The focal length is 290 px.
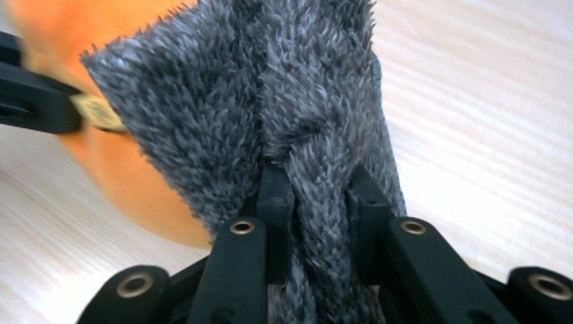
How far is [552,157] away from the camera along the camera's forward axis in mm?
204

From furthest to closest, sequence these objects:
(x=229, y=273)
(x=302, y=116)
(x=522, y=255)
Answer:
1. (x=522, y=255)
2. (x=302, y=116)
3. (x=229, y=273)

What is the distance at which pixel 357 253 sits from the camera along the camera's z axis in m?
0.076

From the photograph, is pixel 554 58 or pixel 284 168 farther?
pixel 554 58

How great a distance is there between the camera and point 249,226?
0.071 meters

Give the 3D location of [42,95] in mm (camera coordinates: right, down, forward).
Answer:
(-90, -25, 108)

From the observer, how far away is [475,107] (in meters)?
0.220

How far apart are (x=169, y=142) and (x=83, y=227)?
0.147 metres

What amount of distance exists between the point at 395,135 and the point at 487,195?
0.070 m

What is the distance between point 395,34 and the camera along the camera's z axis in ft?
0.820

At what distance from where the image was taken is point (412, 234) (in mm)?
68

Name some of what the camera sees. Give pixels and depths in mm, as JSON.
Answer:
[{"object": "orange plush toy", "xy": [123, 168], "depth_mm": 95}, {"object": "grey cloth", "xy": [284, 110], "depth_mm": 81}]

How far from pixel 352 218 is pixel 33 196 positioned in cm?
21.1

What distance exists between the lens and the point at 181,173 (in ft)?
0.267

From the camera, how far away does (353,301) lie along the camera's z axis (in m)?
0.077

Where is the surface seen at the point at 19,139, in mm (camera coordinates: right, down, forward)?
(-186, -15, 204)

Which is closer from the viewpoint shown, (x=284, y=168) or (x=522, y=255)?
(x=284, y=168)

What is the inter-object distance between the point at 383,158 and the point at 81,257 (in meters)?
0.179
